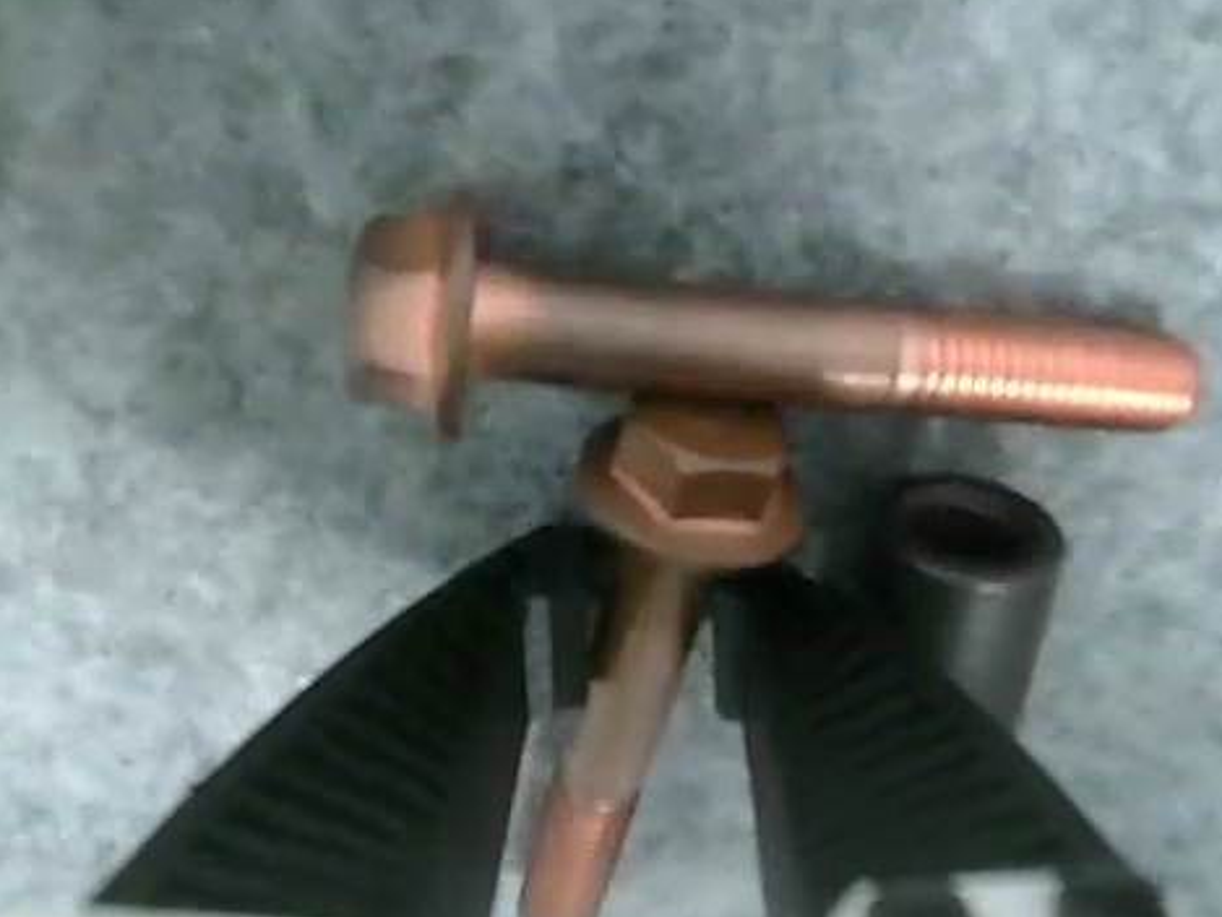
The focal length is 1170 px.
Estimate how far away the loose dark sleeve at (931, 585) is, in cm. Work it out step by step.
True size: about 1.7 cm
Endpoints: (858, 563), (1045, 619)
Size in the image = sqrt((1045 - 858)^2 + (619 - 563)^2) = 195 px
Depth = focal length * true size / size in the image = 1170 * 1.7 / 195 = 10.2 cm
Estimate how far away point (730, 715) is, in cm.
11.0
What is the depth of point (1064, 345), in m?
0.103
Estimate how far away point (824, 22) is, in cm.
9.7
